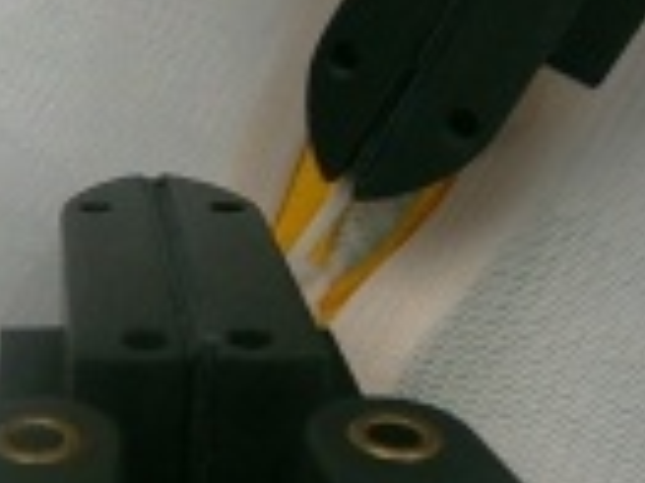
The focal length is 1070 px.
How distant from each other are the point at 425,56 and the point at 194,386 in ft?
0.162

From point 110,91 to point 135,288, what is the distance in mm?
63

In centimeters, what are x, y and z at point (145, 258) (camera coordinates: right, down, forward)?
(-1.3, 0.1, 7.6)

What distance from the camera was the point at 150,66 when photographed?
0.131m

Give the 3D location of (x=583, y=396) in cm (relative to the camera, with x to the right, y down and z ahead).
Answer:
(2.6, 1.6, 11.7)

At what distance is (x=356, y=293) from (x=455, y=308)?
1.1 cm

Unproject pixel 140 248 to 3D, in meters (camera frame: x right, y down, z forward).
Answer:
(-0.014, 0.001, 0.078)

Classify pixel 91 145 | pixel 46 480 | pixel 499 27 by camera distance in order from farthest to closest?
1. pixel 91 145
2. pixel 499 27
3. pixel 46 480

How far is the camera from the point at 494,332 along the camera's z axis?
119mm

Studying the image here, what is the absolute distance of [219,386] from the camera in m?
0.062

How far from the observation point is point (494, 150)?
13.0 centimetres

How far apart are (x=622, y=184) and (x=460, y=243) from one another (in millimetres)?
20

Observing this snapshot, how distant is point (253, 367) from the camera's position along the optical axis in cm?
6.3

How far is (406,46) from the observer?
4.02 inches

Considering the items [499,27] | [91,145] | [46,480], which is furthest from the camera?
[91,145]

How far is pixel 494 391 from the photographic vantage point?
0.115m

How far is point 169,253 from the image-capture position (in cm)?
7.8

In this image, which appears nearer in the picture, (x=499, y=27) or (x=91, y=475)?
(x=91, y=475)

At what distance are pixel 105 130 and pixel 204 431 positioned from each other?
0.069 metres

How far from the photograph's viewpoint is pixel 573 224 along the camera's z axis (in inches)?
4.99
